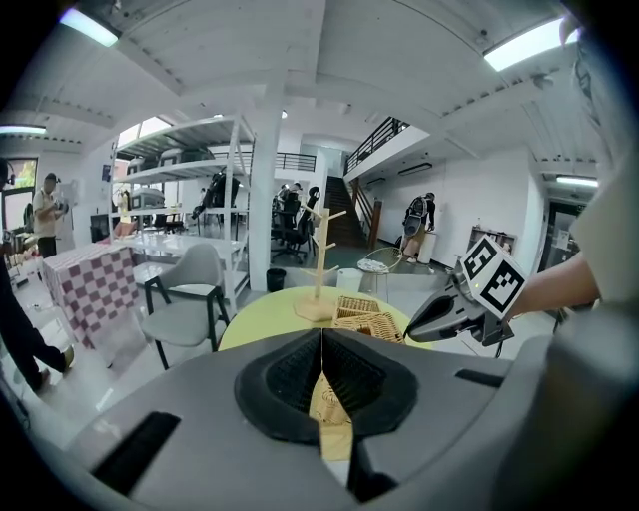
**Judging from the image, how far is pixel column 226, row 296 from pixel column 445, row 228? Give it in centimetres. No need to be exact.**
approx. 423 centimetres

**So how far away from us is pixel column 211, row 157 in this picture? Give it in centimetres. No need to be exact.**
approx. 123 centimetres

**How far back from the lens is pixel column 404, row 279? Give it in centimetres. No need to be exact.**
approx. 226 centimetres

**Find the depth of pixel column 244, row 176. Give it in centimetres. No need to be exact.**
approx. 144 centimetres

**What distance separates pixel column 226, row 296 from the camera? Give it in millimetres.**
approx. 1398 millimetres

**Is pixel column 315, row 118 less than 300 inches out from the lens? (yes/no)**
yes

